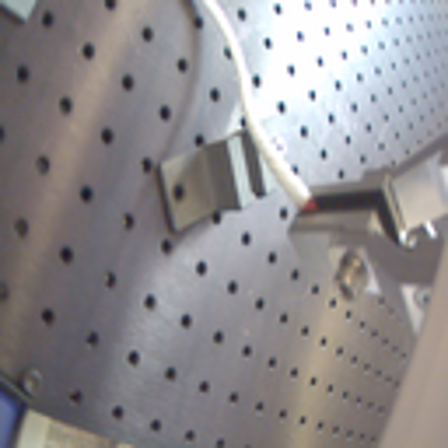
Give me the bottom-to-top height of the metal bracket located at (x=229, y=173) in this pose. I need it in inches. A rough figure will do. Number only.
1
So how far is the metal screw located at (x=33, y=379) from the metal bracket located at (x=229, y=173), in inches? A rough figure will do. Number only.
5
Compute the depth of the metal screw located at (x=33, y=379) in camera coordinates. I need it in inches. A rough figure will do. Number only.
6
